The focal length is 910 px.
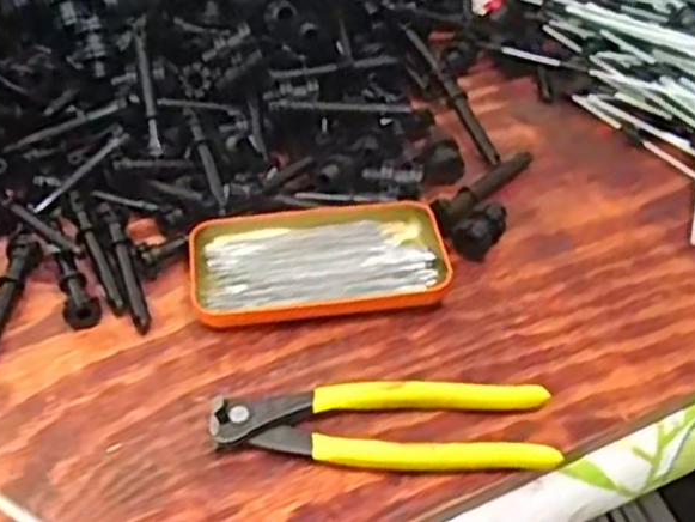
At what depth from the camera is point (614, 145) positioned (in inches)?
24.39

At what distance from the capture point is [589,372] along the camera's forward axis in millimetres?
482

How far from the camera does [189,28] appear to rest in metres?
0.626

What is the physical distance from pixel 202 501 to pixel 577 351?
21.4 centimetres

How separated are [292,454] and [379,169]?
8.14 inches

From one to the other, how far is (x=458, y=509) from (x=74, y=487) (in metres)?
0.183

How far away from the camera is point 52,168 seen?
0.575 metres

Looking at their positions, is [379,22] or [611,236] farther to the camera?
[379,22]

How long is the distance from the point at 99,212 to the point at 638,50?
0.372 metres

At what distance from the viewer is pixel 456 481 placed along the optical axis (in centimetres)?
43.3

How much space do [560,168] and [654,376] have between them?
7.01 inches

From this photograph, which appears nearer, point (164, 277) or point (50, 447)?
point (50, 447)

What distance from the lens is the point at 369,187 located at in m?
0.569

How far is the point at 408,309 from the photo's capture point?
51.8 centimetres

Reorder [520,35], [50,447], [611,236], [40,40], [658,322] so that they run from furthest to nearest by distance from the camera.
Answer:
1. [520,35]
2. [40,40]
3. [611,236]
4. [658,322]
5. [50,447]

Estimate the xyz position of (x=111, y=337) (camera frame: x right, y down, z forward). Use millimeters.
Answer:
(-132, 43, 504)

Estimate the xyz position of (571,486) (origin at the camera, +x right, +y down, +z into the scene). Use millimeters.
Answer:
(112, 113, 459)

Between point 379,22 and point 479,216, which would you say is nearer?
point 479,216

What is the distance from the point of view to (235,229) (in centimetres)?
54.1

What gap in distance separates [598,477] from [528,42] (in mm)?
345

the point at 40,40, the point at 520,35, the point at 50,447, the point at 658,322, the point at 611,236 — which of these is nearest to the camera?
the point at 50,447

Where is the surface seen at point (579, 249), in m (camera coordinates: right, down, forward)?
(0.140, -0.007, 0.552)

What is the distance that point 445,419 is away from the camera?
18.33 inches
